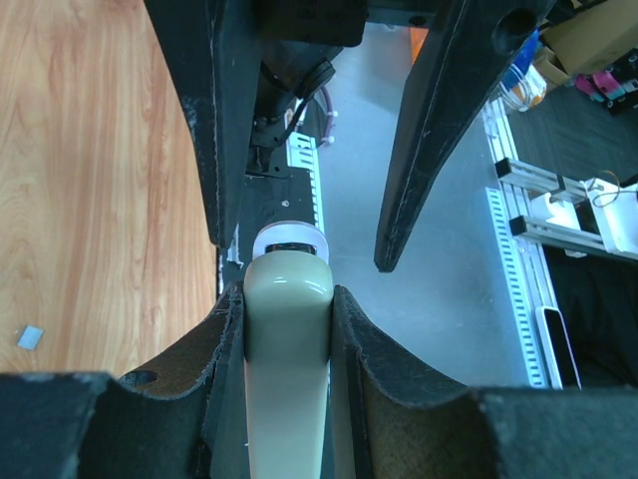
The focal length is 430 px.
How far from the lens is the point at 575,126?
329.8cm

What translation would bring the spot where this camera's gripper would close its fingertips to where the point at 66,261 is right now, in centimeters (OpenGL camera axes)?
(-20.2, 0.0, -19.9)

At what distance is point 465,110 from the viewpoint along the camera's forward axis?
0.358ft

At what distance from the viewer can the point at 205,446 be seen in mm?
66

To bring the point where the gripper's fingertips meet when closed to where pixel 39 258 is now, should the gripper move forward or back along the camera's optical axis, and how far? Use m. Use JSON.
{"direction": "forward", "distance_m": 0.188}

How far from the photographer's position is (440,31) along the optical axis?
0.10 metres

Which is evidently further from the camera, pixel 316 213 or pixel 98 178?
pixel 316 213

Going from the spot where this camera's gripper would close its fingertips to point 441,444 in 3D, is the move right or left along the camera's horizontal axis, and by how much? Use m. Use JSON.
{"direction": "right", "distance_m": 0.022}

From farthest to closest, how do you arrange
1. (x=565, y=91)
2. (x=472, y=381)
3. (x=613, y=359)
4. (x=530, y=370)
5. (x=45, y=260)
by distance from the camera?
(x=565, y=91)
(x=613, y=359)
(x=530, y=370)
(x=472, y=381)
(x=45, y=260)

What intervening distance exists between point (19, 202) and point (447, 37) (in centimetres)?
36.9

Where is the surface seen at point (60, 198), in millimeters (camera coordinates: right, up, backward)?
(-226, 36, -361)

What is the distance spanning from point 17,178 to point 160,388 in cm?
37.1

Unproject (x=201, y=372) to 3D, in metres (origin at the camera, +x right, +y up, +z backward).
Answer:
(-0.021, -0.024, -0.075)

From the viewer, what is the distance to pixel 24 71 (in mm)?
379

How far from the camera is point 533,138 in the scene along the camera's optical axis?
2.85 metres

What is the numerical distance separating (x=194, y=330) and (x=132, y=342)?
295 mm

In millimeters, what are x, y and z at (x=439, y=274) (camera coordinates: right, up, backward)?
(163, -49, -600)

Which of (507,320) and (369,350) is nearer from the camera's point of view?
(369,350)

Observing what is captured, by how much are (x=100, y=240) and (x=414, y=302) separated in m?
0.37

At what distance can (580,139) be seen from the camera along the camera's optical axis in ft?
10.69

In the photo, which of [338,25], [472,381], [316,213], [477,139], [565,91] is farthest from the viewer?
[565,91]

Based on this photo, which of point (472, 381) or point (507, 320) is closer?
point (472, 381)

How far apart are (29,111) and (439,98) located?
1.307 feet

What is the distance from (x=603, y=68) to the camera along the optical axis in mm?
3258

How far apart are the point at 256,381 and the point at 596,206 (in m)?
0.94

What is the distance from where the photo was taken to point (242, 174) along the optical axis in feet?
0.47

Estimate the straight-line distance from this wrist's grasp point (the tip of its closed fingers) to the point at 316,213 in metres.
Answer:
0.36
